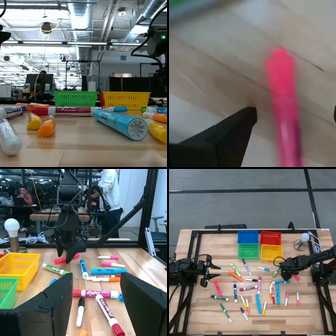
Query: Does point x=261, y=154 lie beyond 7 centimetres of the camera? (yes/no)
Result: yes
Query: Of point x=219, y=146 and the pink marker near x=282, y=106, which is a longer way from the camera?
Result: pink marker near x=282, y=106
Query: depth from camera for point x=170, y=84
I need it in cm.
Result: 10.0
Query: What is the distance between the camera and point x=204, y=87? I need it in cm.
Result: 9.9
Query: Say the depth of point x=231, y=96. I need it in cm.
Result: 9.9
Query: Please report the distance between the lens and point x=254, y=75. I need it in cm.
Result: 9.5
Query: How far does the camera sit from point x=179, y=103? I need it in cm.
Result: 10.2
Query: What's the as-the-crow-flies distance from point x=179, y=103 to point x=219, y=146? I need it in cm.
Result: 5.1
